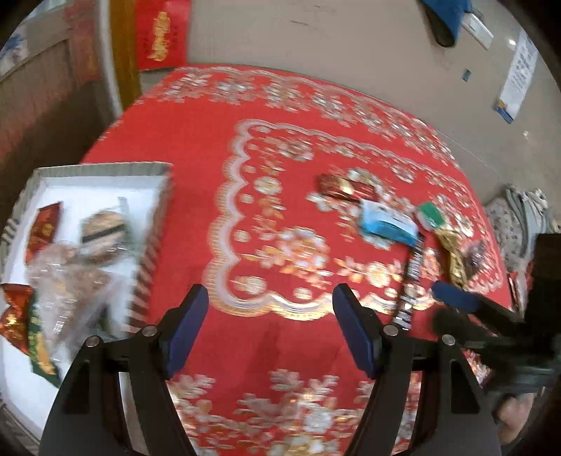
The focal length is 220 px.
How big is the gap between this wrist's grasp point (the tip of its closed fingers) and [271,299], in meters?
0.051

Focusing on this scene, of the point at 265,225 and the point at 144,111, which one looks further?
the point at 144,111

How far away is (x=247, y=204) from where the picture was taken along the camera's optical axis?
22.1 cm

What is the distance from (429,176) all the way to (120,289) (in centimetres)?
51.8

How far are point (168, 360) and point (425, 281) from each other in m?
0.277

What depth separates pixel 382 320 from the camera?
0.592 feet

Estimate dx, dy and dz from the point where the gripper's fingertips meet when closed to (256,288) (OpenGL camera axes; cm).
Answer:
(-1.2, -1.4, -4.8)

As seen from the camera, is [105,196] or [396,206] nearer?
[105,196]

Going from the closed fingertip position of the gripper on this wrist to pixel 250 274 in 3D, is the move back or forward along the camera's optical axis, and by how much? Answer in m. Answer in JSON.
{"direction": "forward", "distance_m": 0.054}

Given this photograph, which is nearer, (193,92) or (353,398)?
(353,398)

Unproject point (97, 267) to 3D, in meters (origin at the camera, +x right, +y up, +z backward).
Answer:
(-0.153, -0.033, -0.145)

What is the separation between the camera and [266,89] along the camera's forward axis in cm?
38.2

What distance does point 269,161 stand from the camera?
26.2 cm

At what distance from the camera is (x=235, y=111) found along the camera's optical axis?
1.032 ft

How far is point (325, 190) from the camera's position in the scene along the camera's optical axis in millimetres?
246

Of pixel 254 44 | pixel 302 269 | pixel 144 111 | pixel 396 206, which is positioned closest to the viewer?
pixel 302 269

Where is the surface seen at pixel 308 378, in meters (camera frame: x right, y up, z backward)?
(0.032, -0.121, -0.146)

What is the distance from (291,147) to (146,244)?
22.5 cm

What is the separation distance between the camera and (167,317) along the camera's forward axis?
0.082m

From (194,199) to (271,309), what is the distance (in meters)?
0.133

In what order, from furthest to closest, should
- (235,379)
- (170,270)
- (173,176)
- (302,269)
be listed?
(173,176), (302,269), (170,270), (235,379)

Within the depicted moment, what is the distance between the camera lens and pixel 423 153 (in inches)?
15.35

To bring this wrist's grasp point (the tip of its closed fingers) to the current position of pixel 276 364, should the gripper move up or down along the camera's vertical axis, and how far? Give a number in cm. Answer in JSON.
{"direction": "down", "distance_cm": 7.2}

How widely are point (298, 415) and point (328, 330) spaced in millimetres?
81

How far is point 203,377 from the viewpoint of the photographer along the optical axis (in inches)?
5.24

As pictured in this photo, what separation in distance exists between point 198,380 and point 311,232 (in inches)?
6.79

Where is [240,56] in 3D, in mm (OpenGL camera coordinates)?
(-80, 471, -444)
